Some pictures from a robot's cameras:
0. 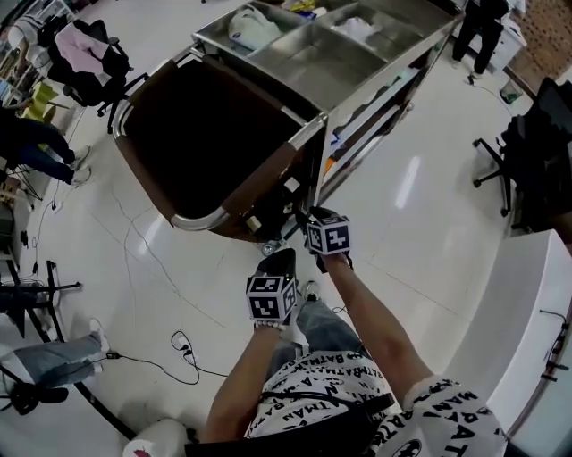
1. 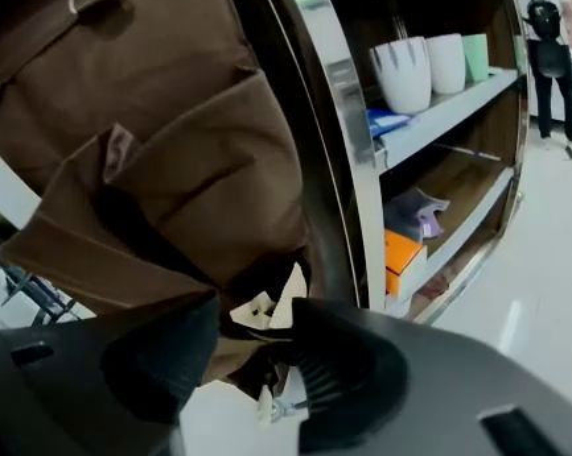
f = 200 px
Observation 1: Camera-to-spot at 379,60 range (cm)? 19.3
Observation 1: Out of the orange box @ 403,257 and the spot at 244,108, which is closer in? spot at 244,108
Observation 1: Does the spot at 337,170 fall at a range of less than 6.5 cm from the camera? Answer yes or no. no
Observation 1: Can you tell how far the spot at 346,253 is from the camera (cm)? 21.3
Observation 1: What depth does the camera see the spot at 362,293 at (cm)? 23.5
